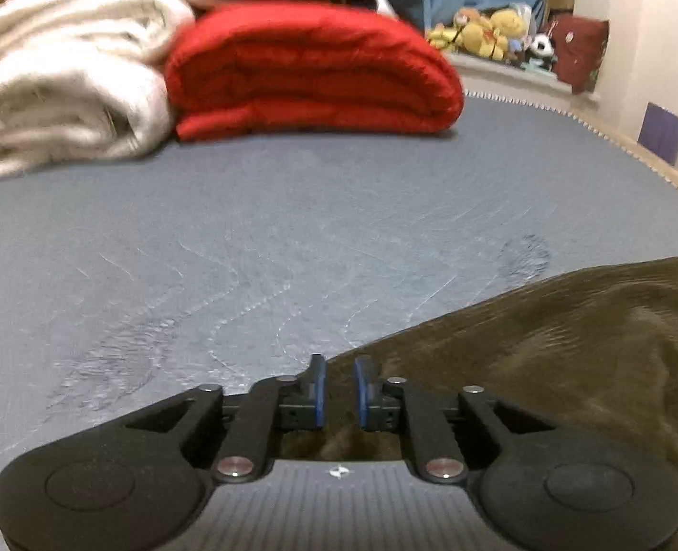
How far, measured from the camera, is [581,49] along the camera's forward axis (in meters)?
0.99

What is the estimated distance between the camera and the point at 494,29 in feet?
3.66

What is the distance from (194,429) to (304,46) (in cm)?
61.8

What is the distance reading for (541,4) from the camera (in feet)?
4.25

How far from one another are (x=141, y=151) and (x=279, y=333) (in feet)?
1.66

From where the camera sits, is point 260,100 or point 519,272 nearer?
point 519,272

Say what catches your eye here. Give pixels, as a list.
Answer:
- pants (566, 340)

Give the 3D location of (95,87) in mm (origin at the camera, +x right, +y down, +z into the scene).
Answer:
(-442, -342, 462)

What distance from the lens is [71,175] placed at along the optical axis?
52.8 cm

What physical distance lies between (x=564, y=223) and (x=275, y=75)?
0.55 metres

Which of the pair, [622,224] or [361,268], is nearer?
[361,268]

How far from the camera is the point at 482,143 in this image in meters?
0.69

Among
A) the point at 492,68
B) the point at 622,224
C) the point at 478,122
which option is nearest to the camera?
the point at 622,224

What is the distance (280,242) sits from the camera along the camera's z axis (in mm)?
384

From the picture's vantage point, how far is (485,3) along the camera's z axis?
4.150 ft

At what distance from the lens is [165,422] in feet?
0.25

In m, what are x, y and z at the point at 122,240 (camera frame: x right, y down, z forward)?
(-0.264, -0.042, 0.374)

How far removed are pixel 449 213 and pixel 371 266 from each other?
165mm
